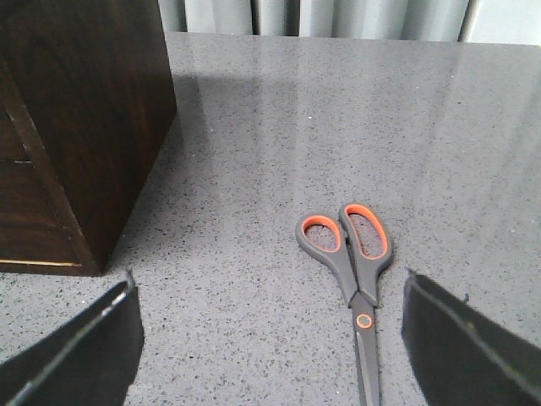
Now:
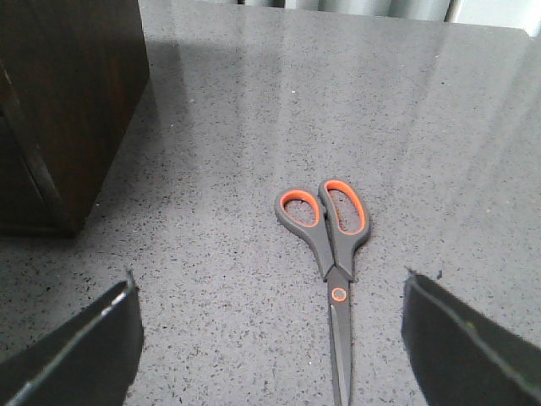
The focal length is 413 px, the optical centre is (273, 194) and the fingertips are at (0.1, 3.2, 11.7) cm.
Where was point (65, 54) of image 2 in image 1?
[91, 96]
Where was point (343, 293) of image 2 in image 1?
[368, 320]
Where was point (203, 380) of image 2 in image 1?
out of view
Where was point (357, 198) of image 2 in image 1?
[378, 221]
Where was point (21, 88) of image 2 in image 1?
[47, 133]
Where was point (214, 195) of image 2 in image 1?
[235, 223]
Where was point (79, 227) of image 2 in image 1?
[106, 260]
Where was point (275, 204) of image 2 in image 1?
[296, 230]
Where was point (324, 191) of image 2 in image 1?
[344, 215]
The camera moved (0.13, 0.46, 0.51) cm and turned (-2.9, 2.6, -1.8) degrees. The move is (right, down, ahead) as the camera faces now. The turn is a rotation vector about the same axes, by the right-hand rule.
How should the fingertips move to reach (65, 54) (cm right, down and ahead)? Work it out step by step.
In image 1: (91, 96)
Lens distortion: small, but there's too little parallax to triangulate reliably
Depth by eye ~ 28.2 cm
Right of the camera ~ -14.1 cm
Down from the camera ~ -9.4 cm
Offset = (right, down, depth) - fingertips = (-14.1, -9.4, 28.2) - (0.1, 3.2, 11.7) = (-14.2, -12.6, 16.5) cm
Between the fingers? no
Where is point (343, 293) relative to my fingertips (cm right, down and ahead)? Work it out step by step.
In image 1: (368, 320)
Lens distortion: small
Without the rotation = (368, 320) rotated by (2.9, -2.6, 1.8) degrees = (344, 299)
Shift in y = 299 - 293 = 6 px, too small to triangulate
Depth by eye ~ 29.1 cm
Right of the camera = (x - centre x) * depth / focal length = (343 - 273) * 29.1 / 413 = 4.9 cm
Down from the camera = (y - centre y) * depth / focal length = (293 - 194) * 29.1 / 413 = 7.0 cm
Offset = (right, down, depth) - fingertips = (4.9, 7.0, 29.1) - (0.1, 3.2, 11.7) = (4.8, 3.8, 17.4) cm
Between the fingers? no
